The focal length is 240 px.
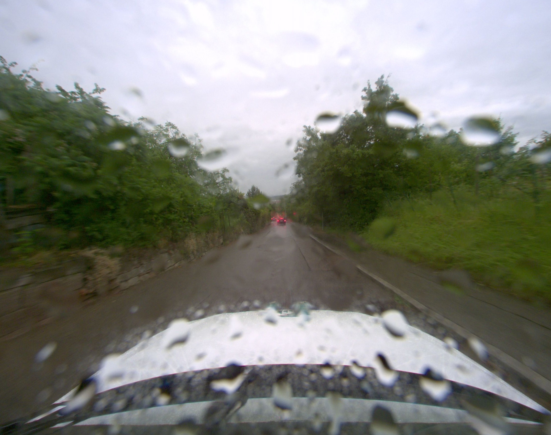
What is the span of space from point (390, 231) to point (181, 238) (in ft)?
25.1

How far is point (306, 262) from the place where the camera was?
26.1 feet

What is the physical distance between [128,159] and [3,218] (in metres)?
3.25

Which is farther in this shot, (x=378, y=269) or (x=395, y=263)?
(x=395, y=263)

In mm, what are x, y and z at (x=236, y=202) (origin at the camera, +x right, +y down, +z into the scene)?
(-3700, -1465, 23198)

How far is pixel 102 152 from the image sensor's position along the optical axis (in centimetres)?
485

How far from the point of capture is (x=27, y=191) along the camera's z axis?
13.2 ft

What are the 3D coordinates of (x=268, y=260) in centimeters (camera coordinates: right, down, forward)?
(-21, 148, 821)

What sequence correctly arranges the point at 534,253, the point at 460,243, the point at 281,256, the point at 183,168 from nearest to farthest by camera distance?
the point at 534,253, the point at 460,243, the point at 281,256, the point at 183,168

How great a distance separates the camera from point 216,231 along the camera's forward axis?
12.2 m

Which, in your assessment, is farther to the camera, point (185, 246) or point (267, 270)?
point (185, 246)

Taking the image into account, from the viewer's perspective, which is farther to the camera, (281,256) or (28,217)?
(281,256)

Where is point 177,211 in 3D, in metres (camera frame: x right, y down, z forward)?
(-3.23, -0.19, 8.00)

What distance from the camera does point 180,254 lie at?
775 centimetres

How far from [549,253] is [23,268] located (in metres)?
7.41

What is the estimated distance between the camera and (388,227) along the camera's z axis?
930cm

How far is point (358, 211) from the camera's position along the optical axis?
12.3 metres

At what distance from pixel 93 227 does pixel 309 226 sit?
90.0 feet

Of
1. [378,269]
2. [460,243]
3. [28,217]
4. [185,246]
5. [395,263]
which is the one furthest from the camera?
[185,246]

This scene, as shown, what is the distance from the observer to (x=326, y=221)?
2159cm

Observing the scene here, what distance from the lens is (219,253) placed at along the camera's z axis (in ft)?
33.1

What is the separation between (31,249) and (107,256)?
1.06 metres

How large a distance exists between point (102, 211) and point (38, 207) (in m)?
0.90
